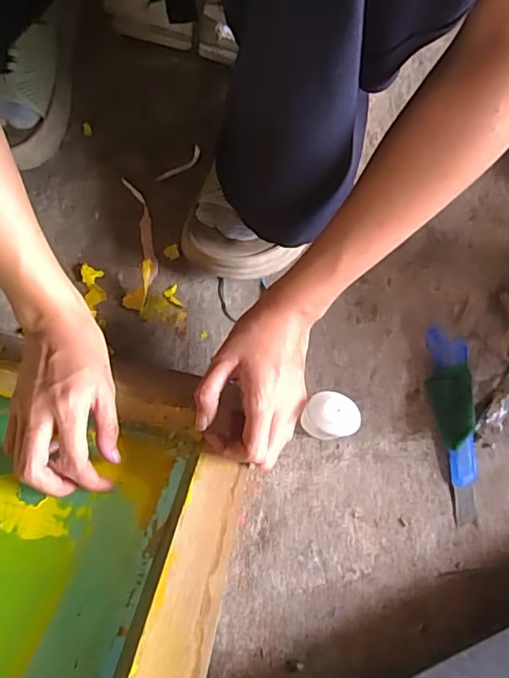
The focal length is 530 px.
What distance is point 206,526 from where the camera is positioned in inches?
12.84

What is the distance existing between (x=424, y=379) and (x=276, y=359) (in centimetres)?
16.8

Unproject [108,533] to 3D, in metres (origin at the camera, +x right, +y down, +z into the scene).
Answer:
(-0.098, 0.130, 0.353)

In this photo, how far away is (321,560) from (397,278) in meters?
0.257

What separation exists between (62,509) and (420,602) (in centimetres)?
29.3

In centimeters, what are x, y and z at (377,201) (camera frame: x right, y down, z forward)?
(7.3, -8.2, 31.6)

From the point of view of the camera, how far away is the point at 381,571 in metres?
0.435

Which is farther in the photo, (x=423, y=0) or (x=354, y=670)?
(x=354, y=670)

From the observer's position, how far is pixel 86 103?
20.56 inches

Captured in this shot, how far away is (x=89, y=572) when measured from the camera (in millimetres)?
329

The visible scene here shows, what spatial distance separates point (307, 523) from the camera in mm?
443

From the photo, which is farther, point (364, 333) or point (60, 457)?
point (364, 333)

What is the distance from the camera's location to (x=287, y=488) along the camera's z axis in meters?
0.451

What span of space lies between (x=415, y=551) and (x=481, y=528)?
5.9cm

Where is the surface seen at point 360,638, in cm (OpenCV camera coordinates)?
(8.6, 24.2, 42.6)

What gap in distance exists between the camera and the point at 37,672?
0.922 feet

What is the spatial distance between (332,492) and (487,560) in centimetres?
13.8

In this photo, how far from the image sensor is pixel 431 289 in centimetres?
48.5

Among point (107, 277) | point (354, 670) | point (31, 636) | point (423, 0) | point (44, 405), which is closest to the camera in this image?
point (423, 0)

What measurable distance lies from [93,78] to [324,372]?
36.9 cm

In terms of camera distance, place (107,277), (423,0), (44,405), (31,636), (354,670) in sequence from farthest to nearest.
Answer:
(107,277) > (354,670) > (44,405) > (31,636) > (423,0)

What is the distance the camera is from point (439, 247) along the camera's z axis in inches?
19.52

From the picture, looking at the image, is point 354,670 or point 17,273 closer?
point 17,273
